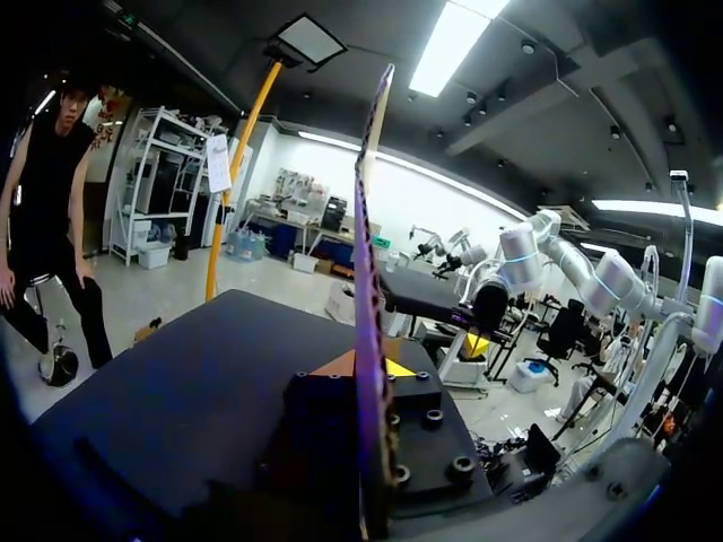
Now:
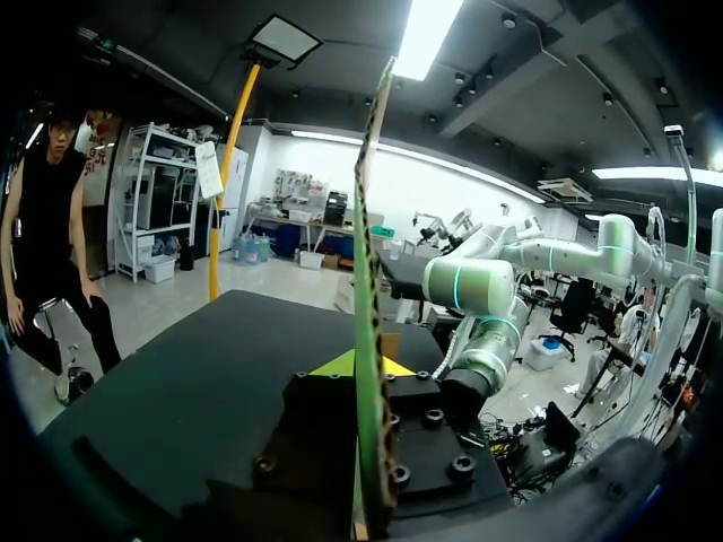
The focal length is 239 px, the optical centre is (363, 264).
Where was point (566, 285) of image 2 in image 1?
[555, 310]
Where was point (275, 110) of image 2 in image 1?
[284, 108]
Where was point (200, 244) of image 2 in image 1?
[196, 235]
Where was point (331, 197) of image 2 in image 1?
[331, 202]
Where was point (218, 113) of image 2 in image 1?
[229, 105]
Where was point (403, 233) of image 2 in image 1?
[399, 245]
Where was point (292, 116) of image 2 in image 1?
[300, 117]
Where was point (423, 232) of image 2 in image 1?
[420, 247]
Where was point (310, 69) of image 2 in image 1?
[327, 72]
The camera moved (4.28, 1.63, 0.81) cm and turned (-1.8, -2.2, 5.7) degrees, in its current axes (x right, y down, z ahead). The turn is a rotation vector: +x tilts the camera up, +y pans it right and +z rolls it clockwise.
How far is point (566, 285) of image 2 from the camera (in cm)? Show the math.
Match in image 1: (555, 310)
Lens distortion: too large to triangulate
Depth ≈ 442.1 cm
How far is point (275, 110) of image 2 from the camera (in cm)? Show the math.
Match in image 1: (284, 108)
Lens distortion: too large to triangulate
Depth ≈ 397.3 cm
